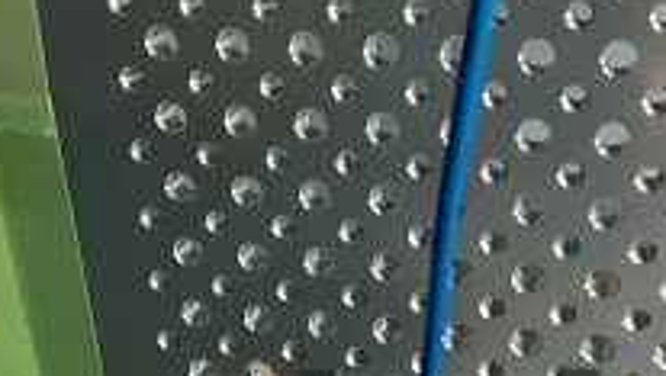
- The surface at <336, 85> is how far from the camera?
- Somewhere near 26.1 cm.
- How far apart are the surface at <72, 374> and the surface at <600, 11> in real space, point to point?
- Straight line: 19.8 cm.
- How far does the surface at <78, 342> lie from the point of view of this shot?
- It's roughly 31.2 cm from the lens.
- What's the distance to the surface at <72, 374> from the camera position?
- Maybe 31.7 cm.
